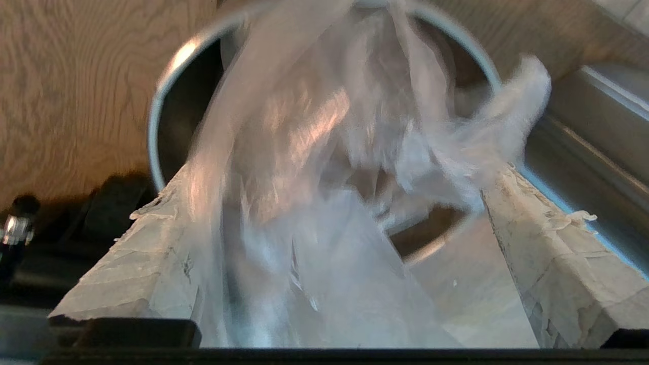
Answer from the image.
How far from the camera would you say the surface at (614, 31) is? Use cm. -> 44cm
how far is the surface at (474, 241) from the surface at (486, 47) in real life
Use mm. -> 417mm
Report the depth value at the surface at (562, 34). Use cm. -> 44cm
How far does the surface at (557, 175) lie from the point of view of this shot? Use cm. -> 47cm
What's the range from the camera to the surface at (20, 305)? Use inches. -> 13in
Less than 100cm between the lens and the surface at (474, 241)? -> Yes
